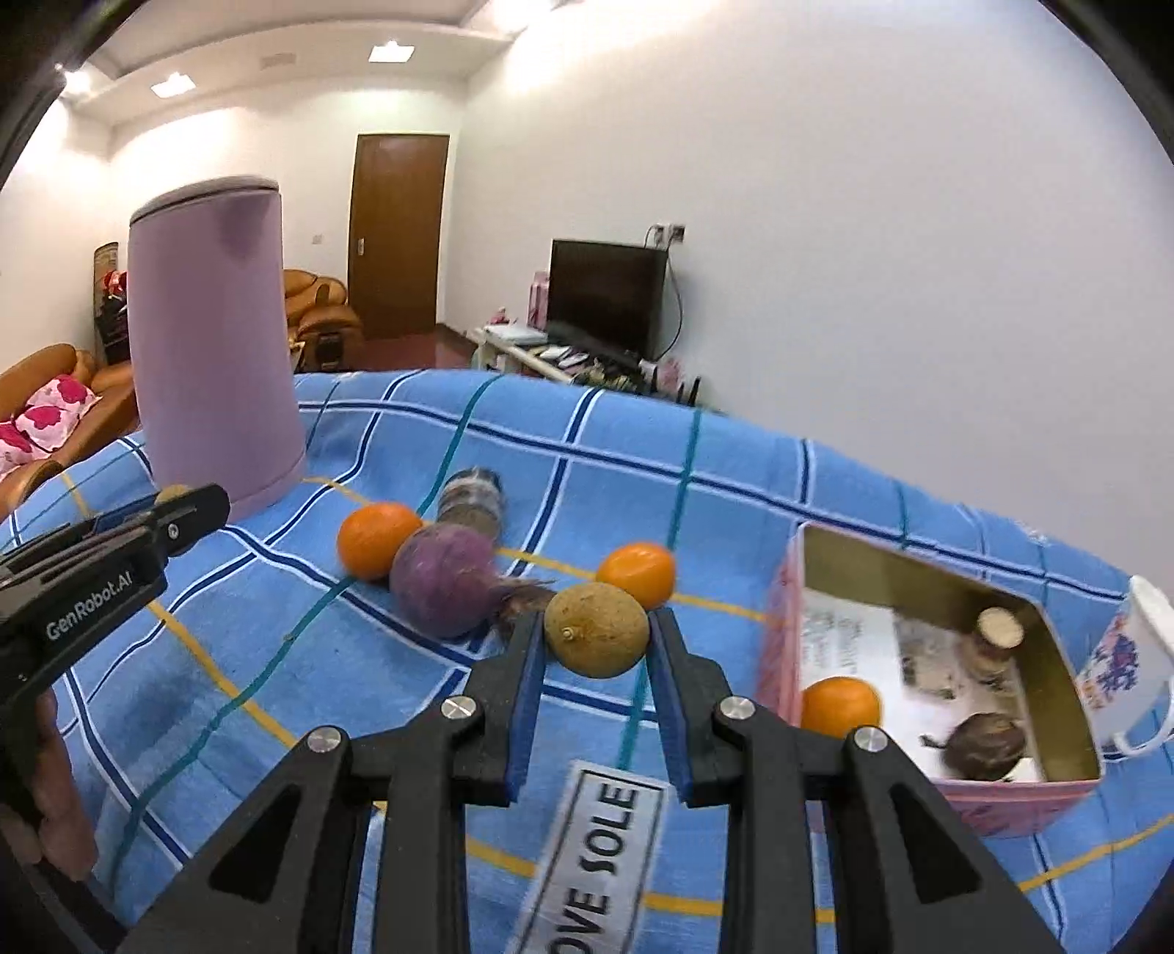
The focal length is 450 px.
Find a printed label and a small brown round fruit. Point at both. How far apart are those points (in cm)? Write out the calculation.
Printed label: at (597, 858), depth ≈ 11.9 cm
Small brown round fruit: at (597, 641), depth ≈ 10.7 cm
Gap in the image plane ≈ 8.7 cm
Depth gap = 11.9 - 10.7 = 1.2 cm
Distance = sqrt(gap in the image plane^2 + depth gap^2) = sqrt(8.7^2 + 1.2^2) = 8.8 cm
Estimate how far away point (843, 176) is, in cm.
92.7
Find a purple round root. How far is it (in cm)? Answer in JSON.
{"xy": [444, 579], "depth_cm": 17.9}
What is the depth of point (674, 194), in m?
1.483
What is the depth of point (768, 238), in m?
1.227
